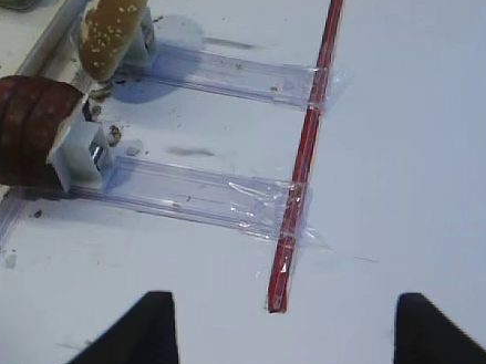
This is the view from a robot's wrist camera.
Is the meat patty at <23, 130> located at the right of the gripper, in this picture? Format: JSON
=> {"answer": false}
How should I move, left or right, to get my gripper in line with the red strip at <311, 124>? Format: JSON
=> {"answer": "right"}
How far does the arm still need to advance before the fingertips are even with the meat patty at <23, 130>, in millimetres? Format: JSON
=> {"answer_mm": 183}
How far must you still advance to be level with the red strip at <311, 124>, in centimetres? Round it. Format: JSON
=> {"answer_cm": 27}
